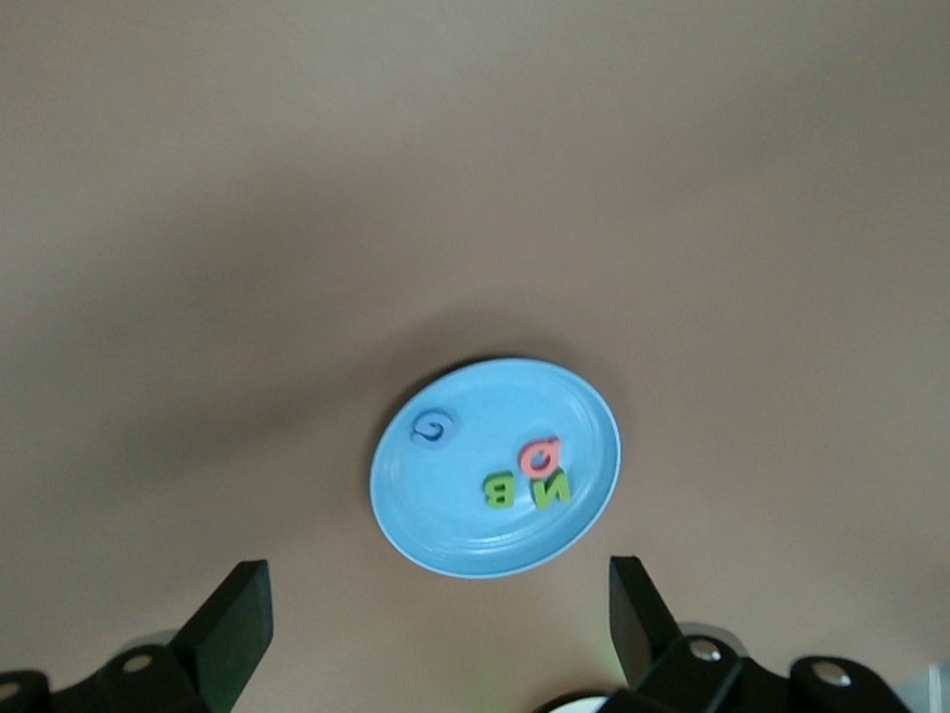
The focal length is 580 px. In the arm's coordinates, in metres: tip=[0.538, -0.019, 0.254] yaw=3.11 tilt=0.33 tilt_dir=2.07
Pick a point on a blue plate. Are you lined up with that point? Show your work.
Blue plate: pixel (496, 467)
Spot straight below the gripper: (395, 303)
Offset right in the picture ≈ 0.073 m
Offset up in the picture ≈ -0.142 m
Picture right, in the arm's axes = (cos(yaw), sin(yaw)) = (cos(3.11), sin(3.11)) = (-1.000, 0.032)
Picture up, in the arm's axes = (-sin(yaw), cos(yaw)) = (-0.032, -1.000)
Move = offset right * picture right + offset up * picture up = 0.073 * (-1.000, 0.032) + (-0.142) * (-0.032, -1.000) = (-0.068, 0.144) m
New position = tip + move = (0.538, -0.019) + (-0.068, 0.144) = (0.470, 0.125) m
Length of the move = sqrt((-0.068)^2 + 0.144^2) = 0.159 m
Lined up (within 0.02 m)? 0.159 >= 0.02, so no
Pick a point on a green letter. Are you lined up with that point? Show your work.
Green letter: pixel (549, 489)
Spot straight below the gripper: (395, 303)
Offset right in the picture ≈ 0.116 m
Offset up in the picture ≈ -0.165 m
Picture right, in the arm's axes = (cos(yaw), sin(yaw)) = (cos(3.11), sin(3.11)) = (-1.000, 0.032)
Picture up, in the arm's axes = (-sin(yaw), cos(yaw)) = (-0.032, -1.000)
Move = offset right * picture right + offset up * picture up = 0.116 * (-1.000, 0.032) + (-0.165) * (-0.032, -1.000) = (-0.111, 0.169) m
New position = tip + move = (0.538, -0.019) + (-0.111, 0.169) = (0.427, 0.150) m
Length of the move = sqrt((-0.111)^2 + 0.169^2) = 0.202 m
Lined up (within 0.02 m)? 0.202 >= 0.02, so no
